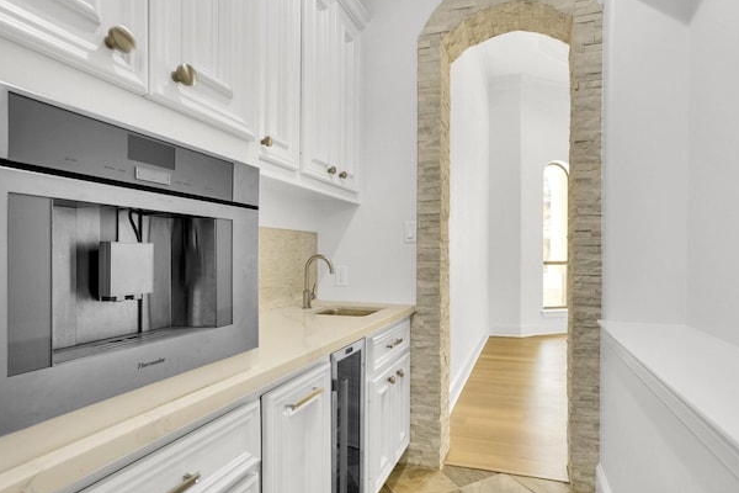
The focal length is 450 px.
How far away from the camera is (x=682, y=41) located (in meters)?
1.88

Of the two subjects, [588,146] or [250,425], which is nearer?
[250,425]

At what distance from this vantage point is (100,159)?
28.5 inches

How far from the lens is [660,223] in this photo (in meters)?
1.91

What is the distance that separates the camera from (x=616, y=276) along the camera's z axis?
1999 mm

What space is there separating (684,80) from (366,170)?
4.96 ft

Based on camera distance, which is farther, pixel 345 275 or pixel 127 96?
pixel 345 275

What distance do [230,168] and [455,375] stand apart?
9.46 feet

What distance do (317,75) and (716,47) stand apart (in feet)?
5.02

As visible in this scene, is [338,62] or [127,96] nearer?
[127,96]

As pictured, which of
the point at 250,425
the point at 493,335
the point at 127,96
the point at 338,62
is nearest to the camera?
the point at 127,96

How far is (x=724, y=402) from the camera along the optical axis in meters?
0.91

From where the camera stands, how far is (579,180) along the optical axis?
2120mm

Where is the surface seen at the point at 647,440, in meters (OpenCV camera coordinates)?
(0.86, 0.60, 1.40)

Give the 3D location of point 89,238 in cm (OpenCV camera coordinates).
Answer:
(-48, -1, 77)

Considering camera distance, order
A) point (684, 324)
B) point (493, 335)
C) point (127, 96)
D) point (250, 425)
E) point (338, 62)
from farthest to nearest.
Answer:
point (493, 335), point (338, 62), point (684, 324), point (250, 425), point (127, 96)

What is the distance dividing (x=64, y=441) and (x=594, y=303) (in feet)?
6.77

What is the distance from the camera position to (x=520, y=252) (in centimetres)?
597

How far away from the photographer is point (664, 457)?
1.23 meters

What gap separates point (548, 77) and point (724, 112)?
4850 millimetres

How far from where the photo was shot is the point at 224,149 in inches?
44.1

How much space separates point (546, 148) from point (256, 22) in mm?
5595

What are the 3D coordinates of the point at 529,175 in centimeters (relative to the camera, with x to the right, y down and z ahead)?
(214, -95, 608)
